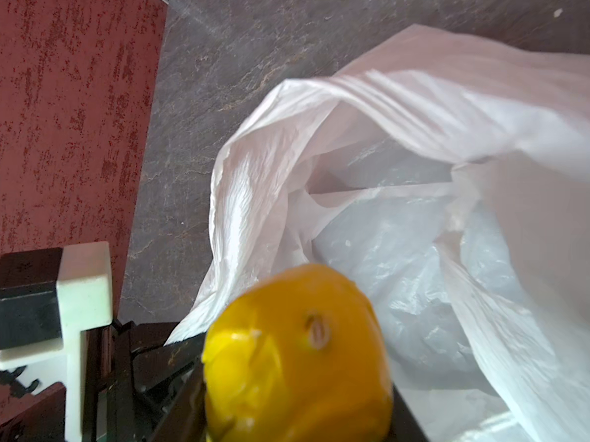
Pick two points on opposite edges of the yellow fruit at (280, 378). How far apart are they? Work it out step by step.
Physical size ≈ 3.9 cm
Edges: (205, 383), (388, 371)
Size in pixels = √((388 - 205)² + (383 - 371)²) = 183 px
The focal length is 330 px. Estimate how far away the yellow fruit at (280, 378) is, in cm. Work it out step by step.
Distance = focal length × physical size / size in pixels = 330 × 3.9 / 183 = 7.0 cm
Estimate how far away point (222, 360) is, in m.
0.071
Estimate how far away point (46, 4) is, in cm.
60.6
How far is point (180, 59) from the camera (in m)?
0.670
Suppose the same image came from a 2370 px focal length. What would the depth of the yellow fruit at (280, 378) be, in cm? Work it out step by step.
Distance = focal length × physical size / size in pixels = 2370 × 3.9 / 183 = 50.5 cm
